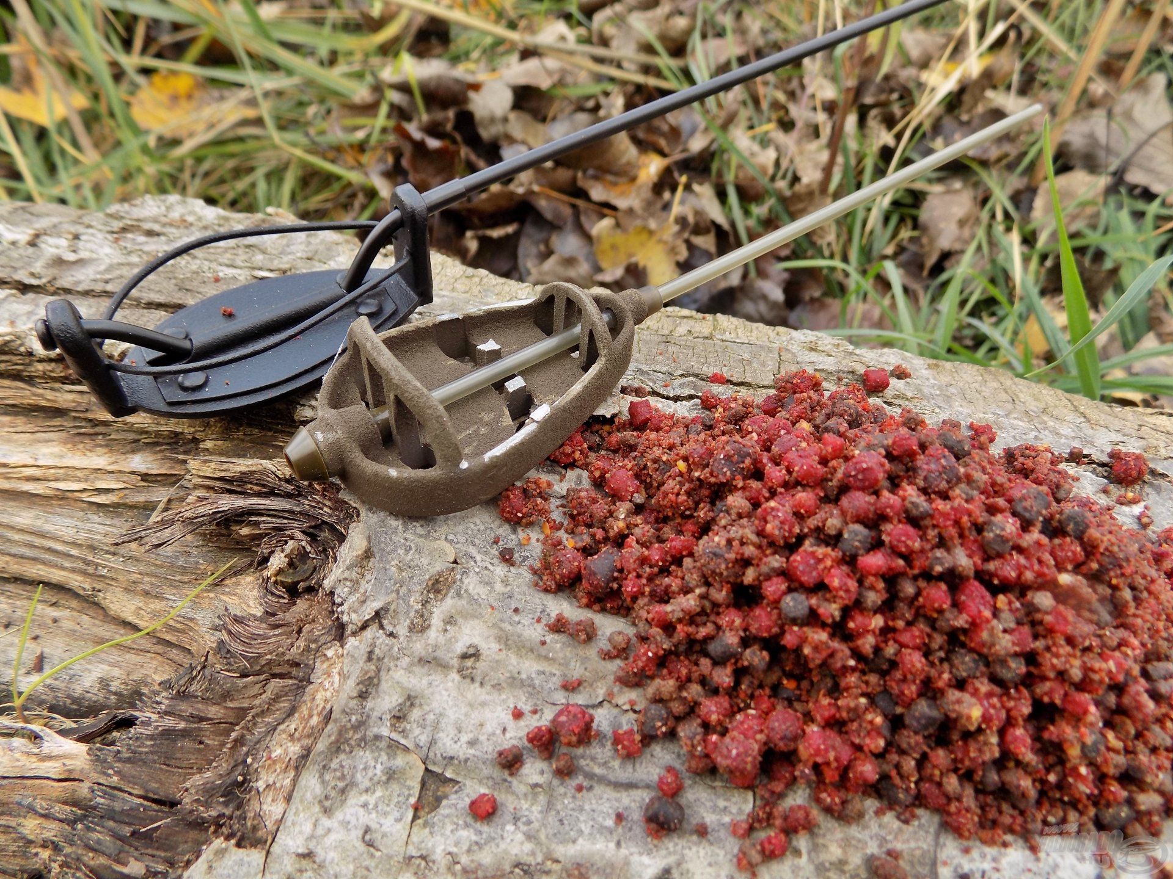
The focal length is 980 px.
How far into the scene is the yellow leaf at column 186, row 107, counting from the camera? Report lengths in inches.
About 11.6 inches from the camera.
